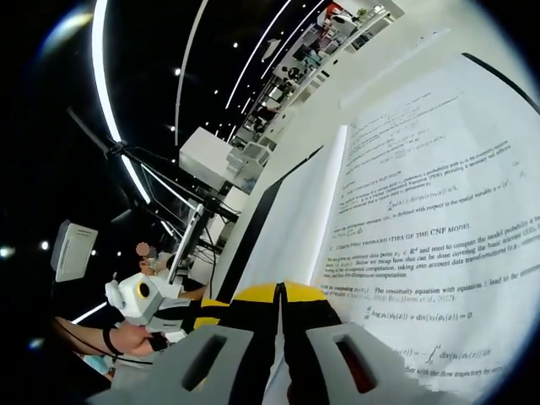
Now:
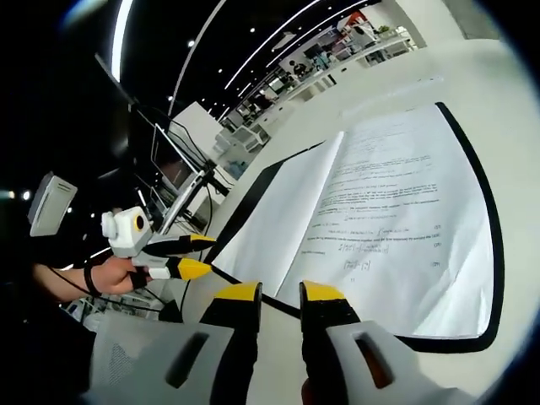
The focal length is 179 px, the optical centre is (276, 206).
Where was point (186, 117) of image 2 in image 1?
[192, 145]
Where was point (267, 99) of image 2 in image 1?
[269, 110]
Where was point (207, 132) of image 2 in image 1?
[217, 155]
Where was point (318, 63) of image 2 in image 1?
[310, 63]
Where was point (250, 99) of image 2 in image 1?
[253, 113]
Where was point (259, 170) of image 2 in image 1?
[260, 195]
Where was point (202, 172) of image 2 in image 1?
[201, 207]
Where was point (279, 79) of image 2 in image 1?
[277, 88]
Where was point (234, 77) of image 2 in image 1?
[232, 95]
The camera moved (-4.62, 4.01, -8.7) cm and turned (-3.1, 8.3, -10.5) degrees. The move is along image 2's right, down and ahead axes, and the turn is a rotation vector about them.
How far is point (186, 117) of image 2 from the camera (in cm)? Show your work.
Same point in image 1: (192, 145)
Lens distortion: too large to triangulate
Depth by eye ≈ 386.2 cm
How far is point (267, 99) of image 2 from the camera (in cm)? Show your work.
Same point in image 1: (269, 110)
Lens distortion: too large to triangulate
Depth by eye ≈ 440.2 cm
